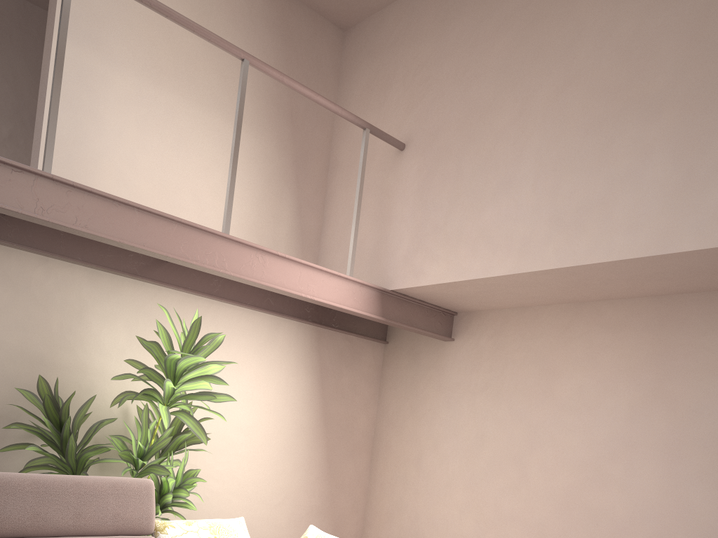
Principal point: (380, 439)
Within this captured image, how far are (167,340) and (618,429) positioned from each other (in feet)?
8.30

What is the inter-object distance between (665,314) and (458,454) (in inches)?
63.9

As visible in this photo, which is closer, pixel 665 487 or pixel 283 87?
pixel 665 487

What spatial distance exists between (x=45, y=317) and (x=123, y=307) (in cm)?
43

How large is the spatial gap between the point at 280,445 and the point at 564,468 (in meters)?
1.96

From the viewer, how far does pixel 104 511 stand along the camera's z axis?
2802mm

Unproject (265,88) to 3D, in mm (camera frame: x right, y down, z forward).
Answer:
(-787, -2394, 4342)

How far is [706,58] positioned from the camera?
280 centimetres

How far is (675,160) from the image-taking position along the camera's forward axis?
2.86m

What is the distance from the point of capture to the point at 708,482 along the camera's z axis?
3288 millimetres

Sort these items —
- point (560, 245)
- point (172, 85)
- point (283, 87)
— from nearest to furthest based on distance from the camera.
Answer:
point (560, 245) → point (172, 85) → point (283, 87)

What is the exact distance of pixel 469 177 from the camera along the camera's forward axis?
147 inches

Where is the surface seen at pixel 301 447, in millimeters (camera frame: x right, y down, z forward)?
(-578, 68, 4671)

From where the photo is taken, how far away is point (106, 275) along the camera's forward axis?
3.63m

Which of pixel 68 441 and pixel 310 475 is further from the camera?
pixel 310 475

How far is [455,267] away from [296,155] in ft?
5.44

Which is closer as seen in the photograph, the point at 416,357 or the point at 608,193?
the point at 608,193

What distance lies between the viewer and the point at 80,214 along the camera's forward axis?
9.36ft

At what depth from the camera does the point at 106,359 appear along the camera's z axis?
3.67 m

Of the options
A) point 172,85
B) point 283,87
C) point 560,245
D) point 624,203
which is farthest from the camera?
point 283,87

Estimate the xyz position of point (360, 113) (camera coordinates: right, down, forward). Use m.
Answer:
(-0.15, -2.32, 4.54)

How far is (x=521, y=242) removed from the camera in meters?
3.43

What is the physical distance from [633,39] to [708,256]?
3.81ft
